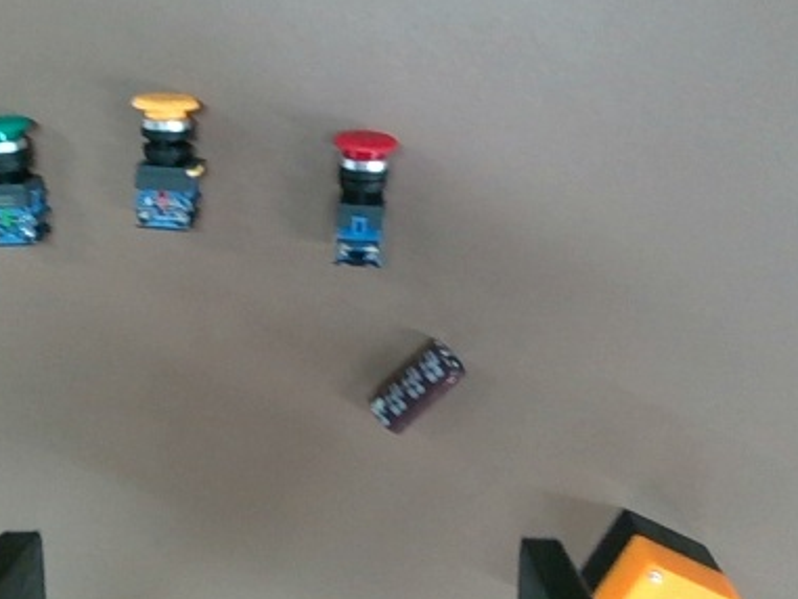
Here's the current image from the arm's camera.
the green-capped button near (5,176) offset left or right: 194 mm left
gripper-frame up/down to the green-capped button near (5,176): 73 mm up
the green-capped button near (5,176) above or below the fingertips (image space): above
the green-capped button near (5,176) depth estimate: 499 mm
